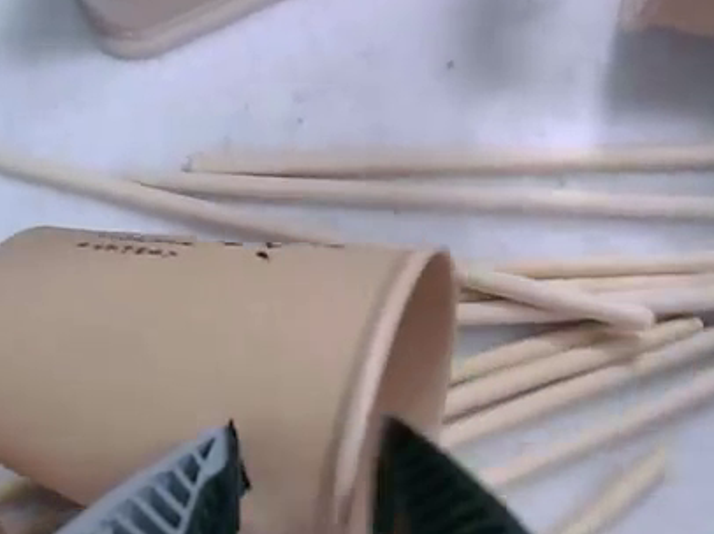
Query: farther from camera: the surface at (138, 167) or the toppled paper cup at (159, 343)?
Result: the surface at (138, 167)
Query: I want to know how far the toppled paper cup at (159, 343) is from the surface at (315, 281).
Result: around 0.03 meters
Query: What's the spatial distance between the surface at (386, 160) and the surface at (138, 167)?
Result: around 0.06 meters
Query: how far between the surface at (394, 181) and the surface at (667, 238)
Result: around 0.06 meters
Query: Tell me if the surface at (315, 281) is nearer to the camera than 0.06 meters. (yes/no)
Result: no
Query: What distance separates the surface at (394, 181) from the camera?
Result: around 0.18 meters
Query: please estimate depth for the surface at (386, 160)
Result: around 0.18 meters
